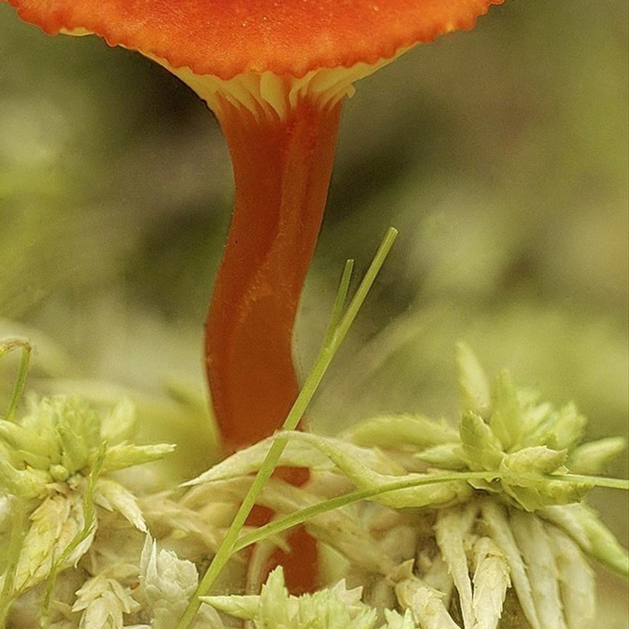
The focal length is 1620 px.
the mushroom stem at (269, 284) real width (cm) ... 0.4
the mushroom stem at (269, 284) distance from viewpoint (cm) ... 8.2
